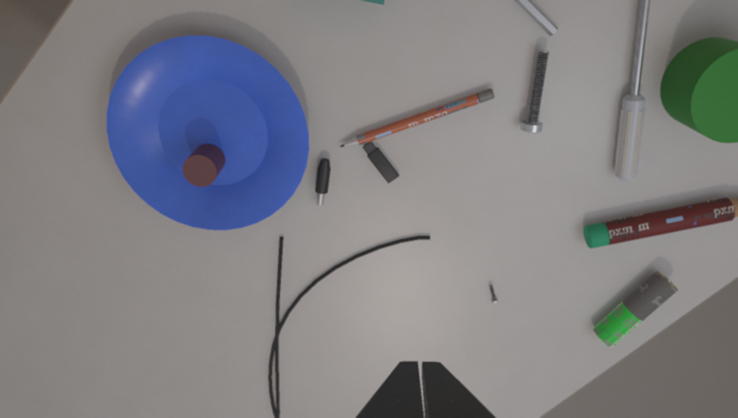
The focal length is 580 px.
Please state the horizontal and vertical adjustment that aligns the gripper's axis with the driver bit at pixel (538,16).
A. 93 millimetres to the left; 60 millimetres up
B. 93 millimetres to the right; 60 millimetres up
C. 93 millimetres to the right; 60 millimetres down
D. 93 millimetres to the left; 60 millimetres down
B. 93 millimetres to the right; 60 millimetres up

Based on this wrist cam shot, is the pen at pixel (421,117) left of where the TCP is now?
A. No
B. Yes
A. No

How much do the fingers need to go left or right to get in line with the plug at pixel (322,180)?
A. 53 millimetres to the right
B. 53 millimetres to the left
B. 53 millimetres to the left

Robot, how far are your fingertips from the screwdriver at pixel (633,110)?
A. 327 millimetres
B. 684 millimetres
A. 327 millimetres

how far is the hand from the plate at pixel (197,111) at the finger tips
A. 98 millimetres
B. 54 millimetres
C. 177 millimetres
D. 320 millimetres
D. 320 millimetres

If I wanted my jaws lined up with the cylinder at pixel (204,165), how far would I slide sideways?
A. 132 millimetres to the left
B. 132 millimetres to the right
A. 132 millimetres to the left

